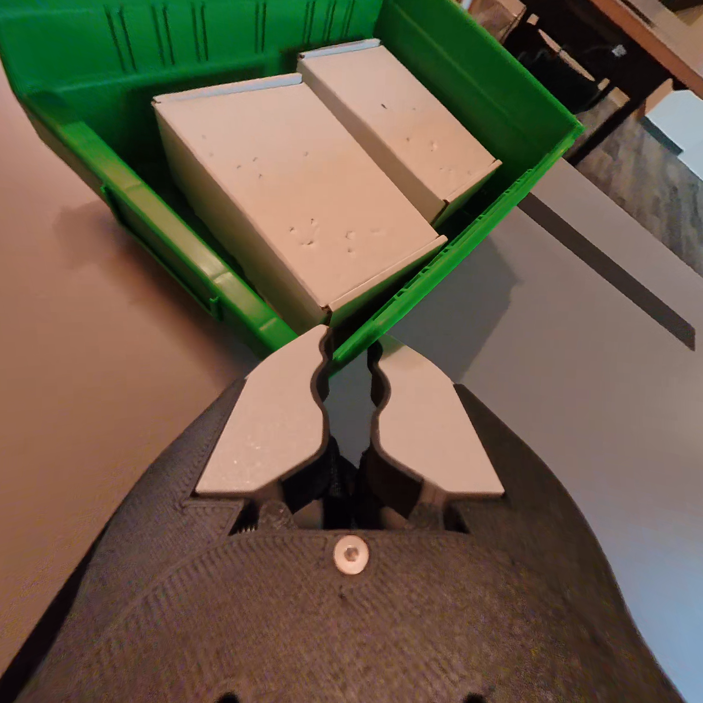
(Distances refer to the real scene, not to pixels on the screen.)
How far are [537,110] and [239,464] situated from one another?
31.6 cm

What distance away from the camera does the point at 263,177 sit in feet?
0.54

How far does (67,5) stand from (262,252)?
130mm

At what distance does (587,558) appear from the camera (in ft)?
0.17

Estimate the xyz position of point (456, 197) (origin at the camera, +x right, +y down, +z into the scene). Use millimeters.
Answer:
(76, -111, 212)

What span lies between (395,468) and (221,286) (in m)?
0.11

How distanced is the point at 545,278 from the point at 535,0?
1619 millimetres

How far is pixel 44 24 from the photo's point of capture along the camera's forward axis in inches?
5.12

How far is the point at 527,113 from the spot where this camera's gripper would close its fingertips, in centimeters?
24.4

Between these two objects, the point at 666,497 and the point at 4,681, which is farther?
the point at 666,497

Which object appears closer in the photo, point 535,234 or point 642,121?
point 535,234

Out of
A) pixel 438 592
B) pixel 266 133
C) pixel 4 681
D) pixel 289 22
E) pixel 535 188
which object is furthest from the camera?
pixel 535 188

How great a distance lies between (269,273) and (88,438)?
0.12 metres

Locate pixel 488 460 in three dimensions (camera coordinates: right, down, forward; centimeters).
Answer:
(3.3, 2.6, 7.1)

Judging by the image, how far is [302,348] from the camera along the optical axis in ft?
0.36

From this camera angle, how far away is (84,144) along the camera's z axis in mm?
137

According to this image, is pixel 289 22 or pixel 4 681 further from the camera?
pixel 289 22

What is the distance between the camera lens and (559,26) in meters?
1.15

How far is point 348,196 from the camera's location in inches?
7.08

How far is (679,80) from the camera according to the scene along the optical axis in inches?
43.24

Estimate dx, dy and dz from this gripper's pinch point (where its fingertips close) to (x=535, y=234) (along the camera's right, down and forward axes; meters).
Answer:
(0.217, -0.129, 0.201)

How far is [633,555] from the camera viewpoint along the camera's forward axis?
0.23 metres

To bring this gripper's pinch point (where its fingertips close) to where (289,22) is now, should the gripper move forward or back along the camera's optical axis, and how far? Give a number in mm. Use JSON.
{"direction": "forward", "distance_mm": 60}

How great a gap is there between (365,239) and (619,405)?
0.992 ft

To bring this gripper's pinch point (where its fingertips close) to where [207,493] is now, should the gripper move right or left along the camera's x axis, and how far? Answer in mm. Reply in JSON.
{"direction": "left", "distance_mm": 31}

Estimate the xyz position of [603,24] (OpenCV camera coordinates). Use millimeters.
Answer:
(888, -1153, 1041)

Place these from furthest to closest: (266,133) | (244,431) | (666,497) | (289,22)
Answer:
(666,497)
(289,22)
(266,133)
(244,431)
